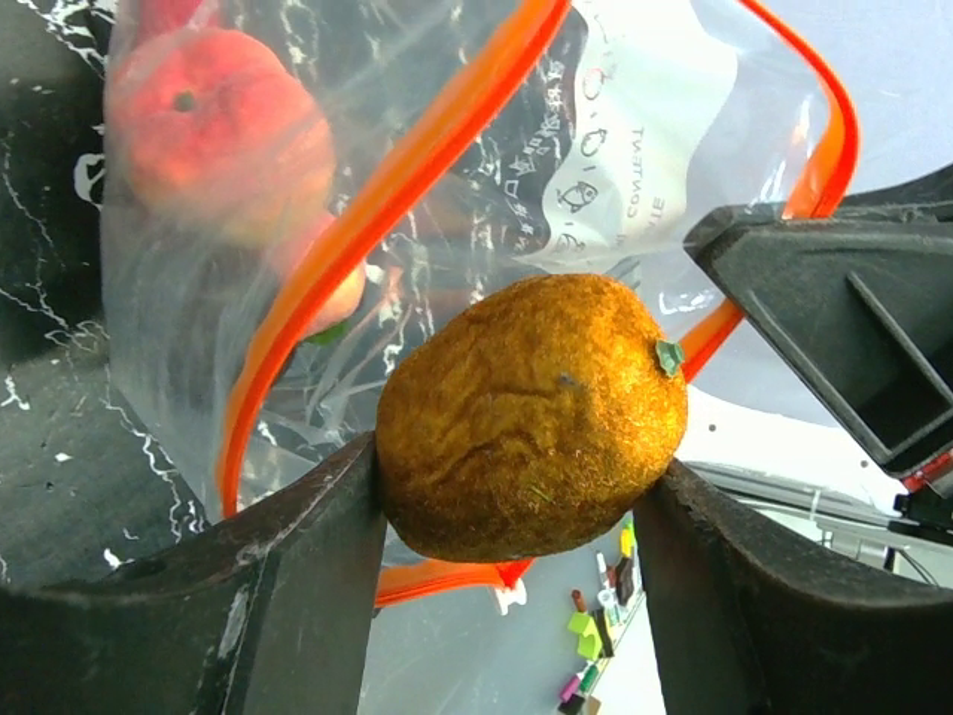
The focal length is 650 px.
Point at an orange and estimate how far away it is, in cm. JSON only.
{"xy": [532, 416], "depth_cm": 10.8}
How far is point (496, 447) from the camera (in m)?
0.110
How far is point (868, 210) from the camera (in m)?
0.158
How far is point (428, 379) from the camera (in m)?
0.120
